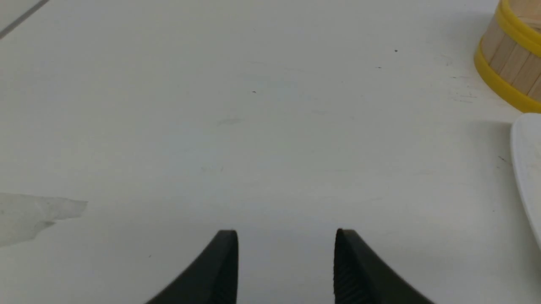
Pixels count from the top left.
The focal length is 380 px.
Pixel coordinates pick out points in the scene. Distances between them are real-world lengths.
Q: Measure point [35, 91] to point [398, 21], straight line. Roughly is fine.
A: About 42 cm
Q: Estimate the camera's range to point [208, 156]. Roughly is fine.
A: About 29 cm
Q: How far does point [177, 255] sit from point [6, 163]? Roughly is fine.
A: About 15 cm
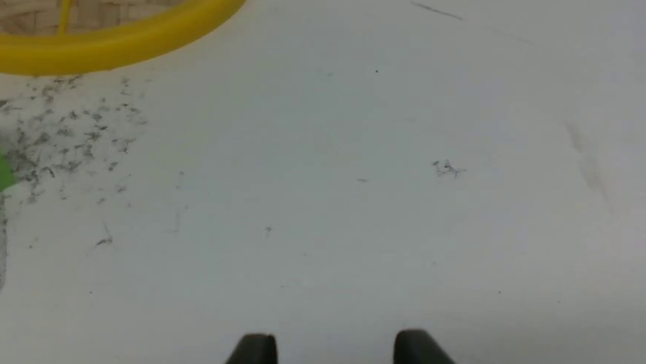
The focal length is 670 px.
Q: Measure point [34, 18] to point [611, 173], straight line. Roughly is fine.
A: About 34 cm
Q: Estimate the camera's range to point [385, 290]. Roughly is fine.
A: About 27 cm
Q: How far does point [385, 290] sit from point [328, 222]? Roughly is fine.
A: About 5 cm
